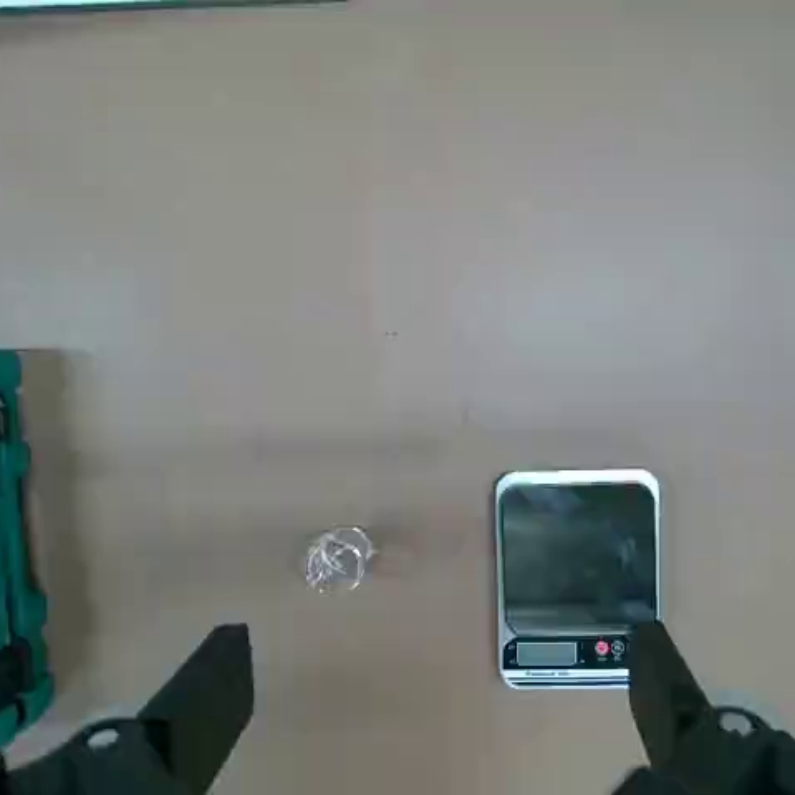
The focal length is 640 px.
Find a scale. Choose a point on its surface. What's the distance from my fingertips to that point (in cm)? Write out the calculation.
Where the fingertips would meet: at (445, 625), depth ~ 15.6 cm
Scale: at (575, 530), depth ~ 57.0 cm
Ahead = object depth - fingertip depth = 57.0 - 15.6 = 41.4 cm
Right of the fingertips ~ 9.3 cm
Down from the fingertips ~ 6.1 cm
Straight-line distance = sqrt(ahead**2 + right**2 + down**2) = sqrt(41.4**2 + 9.3**2 + 6.1**2) = 42.9 cm
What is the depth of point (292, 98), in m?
0.580
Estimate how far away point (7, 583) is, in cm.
56.5
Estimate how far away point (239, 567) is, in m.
0.605
